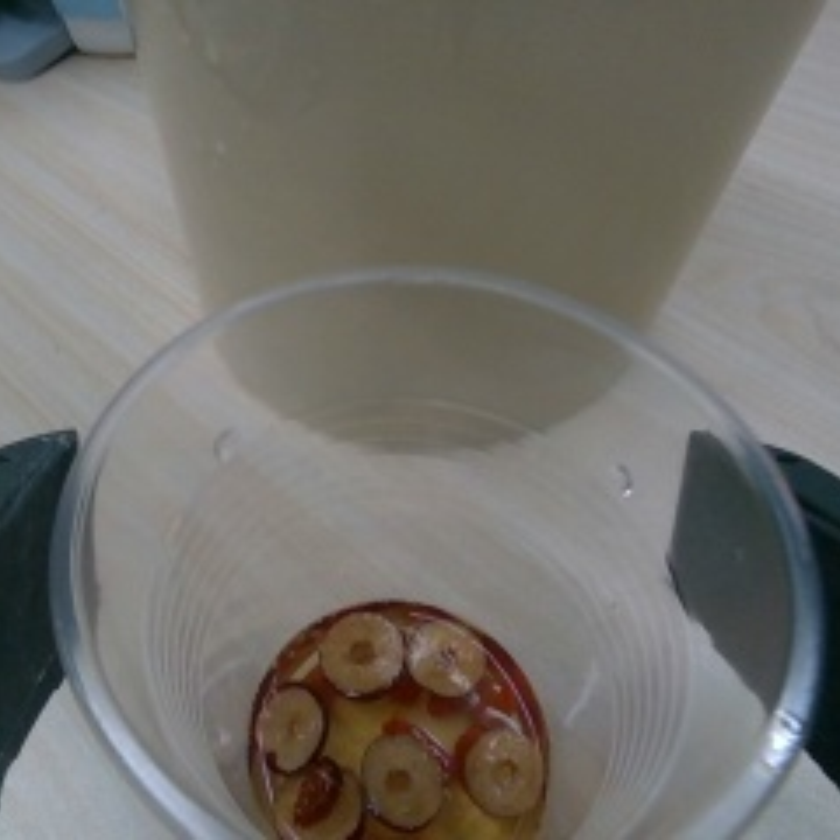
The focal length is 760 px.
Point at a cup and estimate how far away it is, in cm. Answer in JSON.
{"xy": [495, 134], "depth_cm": 12.7}
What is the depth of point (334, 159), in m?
0.131
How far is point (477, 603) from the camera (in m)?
0.157
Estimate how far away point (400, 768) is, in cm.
9.4
